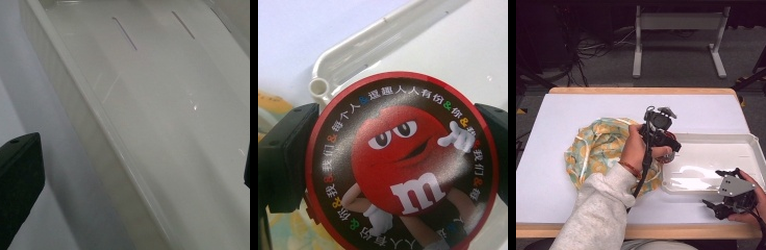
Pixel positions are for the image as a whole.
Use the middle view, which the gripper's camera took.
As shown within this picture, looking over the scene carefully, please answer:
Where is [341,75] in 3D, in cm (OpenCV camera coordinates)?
(-4.0, -4.8, 21.9)

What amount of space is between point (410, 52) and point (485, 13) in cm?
10.8

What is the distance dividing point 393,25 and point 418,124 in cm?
16.8

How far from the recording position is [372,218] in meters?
0.079

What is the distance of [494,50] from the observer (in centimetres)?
25.3

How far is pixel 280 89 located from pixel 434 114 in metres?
0.173

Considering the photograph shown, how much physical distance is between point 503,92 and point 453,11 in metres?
0.106

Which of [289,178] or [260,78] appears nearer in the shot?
[289,178]

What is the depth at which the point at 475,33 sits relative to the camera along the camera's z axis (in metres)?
0.254

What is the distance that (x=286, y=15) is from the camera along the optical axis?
22.9cm

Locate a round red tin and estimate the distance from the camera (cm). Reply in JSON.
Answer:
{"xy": [401, 160], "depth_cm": 8.3}

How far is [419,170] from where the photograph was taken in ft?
0.271

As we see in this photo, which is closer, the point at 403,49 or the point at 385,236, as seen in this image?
the point at 385,236

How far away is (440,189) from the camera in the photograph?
0.082 metres

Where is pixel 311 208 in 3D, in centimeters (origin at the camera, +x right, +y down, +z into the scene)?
(-2.5, 3.0, 7.9)

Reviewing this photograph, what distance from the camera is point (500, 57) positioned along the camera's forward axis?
0.828 feet

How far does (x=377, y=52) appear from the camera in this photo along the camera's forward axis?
23.0 centimetres

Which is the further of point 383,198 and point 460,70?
point 460,70
